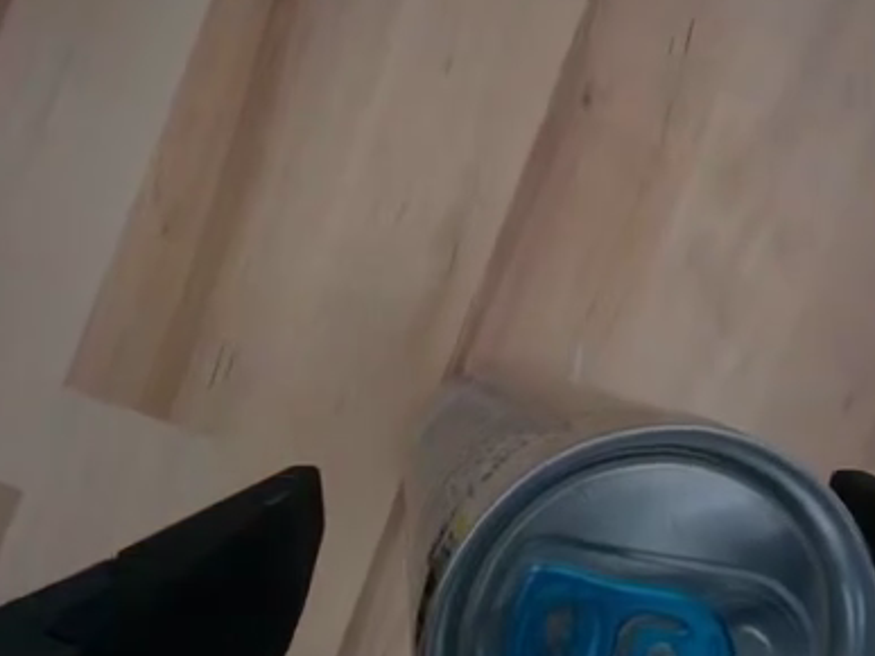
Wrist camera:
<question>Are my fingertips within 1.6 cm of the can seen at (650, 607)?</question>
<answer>No</answer>
